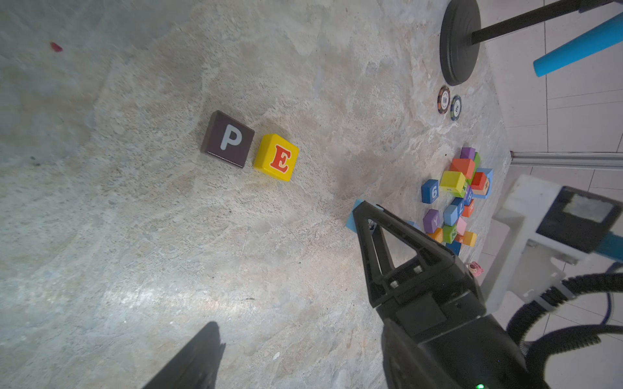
Question: Which way to the cube near [431, 185] from the tool tip, left or right? Answer in a sentence.
Answer: The lateral correction needed for the cube near [431, 185] is to the right.

Question: Along the line the hand is pointing, how far ahead of the fingertips does the cube near [431, 185] lie? Answer in centimeters. Answer in a sentence.
Answer: The remaining forward travel before the fingers are even with the cube near [431, 185] is 27.3 cm.

